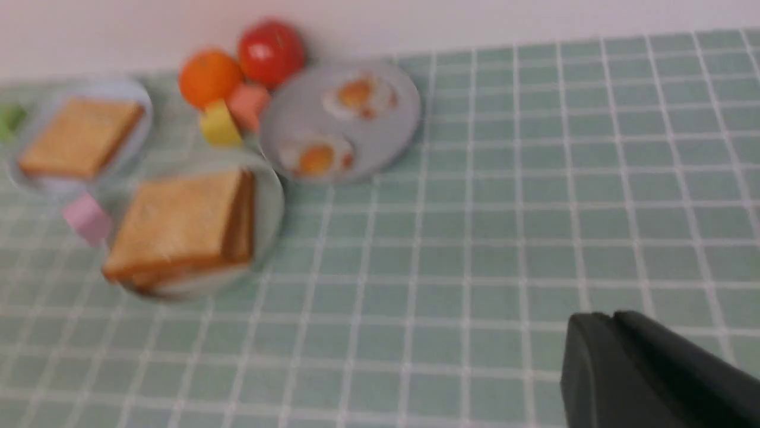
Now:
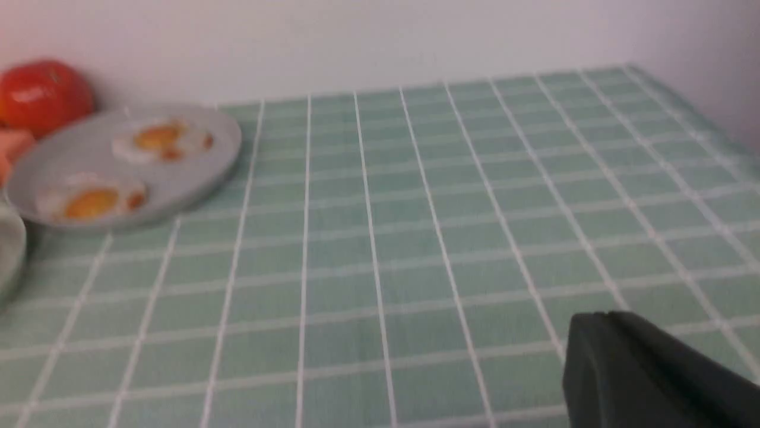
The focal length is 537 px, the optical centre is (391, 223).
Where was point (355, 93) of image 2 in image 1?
[515, 45]
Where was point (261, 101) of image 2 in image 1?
[433, 53]
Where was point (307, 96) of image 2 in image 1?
[472, 49]
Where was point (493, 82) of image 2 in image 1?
[652, 38]
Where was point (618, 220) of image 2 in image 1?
[732, 219]
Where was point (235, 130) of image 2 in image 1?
[413, 90]
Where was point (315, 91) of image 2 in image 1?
[480, 44]
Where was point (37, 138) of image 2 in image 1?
[270, 91]
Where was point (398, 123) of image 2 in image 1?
[553, 87]
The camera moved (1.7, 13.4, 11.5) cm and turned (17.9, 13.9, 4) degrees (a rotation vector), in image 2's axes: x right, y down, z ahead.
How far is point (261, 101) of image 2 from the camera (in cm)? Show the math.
In image 1: (433, 53)
Lens distortion: small
Corrected for the turn = (433, 53) rotated by (-17.9, -13.9, -4) degrees = (296, 228)
Parallax in y = 228 - 101 = 127 px
Pixels from centre = 228 - 223 = 5 px
Depth = (focal length * move down - pixels from centre * move ahead) / parallax = (537 * 13.4 - 5 * 11.5) / 127 = (7195.8 - 57.5) / 127 = 7138.3 / 127 = 56.2 cm
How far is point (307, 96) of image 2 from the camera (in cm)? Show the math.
In image 1: (472, 49)
Lens distortion: small
Corrected for the turn = (472, 49) rotated by (-17.9, -13.9, -4) degrees = (333, 223)
Parallax in y = 223 - 96 = 127 px
Pixels from centre = 223 - 223 = 0 px
Depth = (focal length * move down - pixels from centre * move ahead) / parallax = (537 * 13.4 - 0 * 11.5) / 127 = (7195.8 - 0) / 127 = 7195.8 / 127 = 56.7 cm
